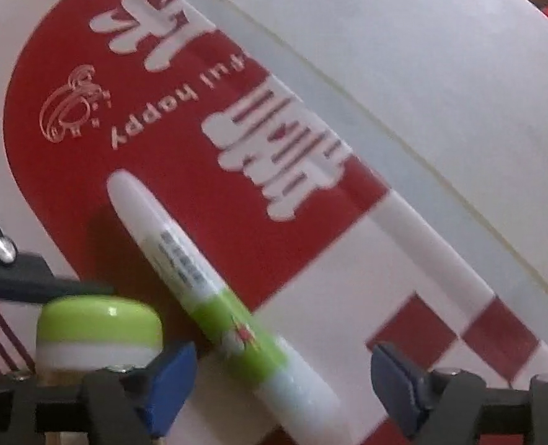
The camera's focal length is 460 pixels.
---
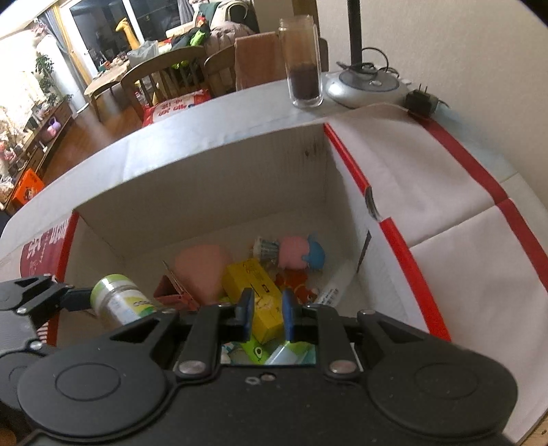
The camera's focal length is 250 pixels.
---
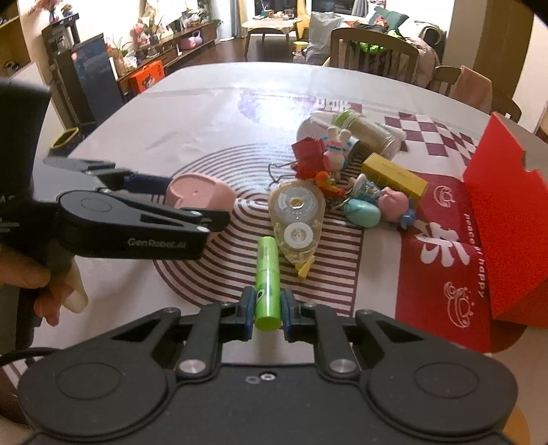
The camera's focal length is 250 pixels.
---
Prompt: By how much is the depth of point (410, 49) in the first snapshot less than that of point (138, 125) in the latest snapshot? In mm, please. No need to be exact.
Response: 134

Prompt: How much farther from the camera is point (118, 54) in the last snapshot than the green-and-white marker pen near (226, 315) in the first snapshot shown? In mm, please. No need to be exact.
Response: 1549

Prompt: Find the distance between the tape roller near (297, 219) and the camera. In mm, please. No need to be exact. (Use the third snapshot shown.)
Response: 214

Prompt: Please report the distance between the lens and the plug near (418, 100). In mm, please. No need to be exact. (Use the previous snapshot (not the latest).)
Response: 349

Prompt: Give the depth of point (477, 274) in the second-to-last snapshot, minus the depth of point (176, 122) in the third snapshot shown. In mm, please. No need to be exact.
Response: -152

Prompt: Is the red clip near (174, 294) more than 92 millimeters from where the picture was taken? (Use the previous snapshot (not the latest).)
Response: Yes

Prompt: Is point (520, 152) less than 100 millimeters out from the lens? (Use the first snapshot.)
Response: No

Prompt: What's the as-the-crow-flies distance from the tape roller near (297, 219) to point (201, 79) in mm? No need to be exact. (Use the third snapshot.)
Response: 459

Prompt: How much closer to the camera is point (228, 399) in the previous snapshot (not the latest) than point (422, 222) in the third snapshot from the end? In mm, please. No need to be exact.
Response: 154

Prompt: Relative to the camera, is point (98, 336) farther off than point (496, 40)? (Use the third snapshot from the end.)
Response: No

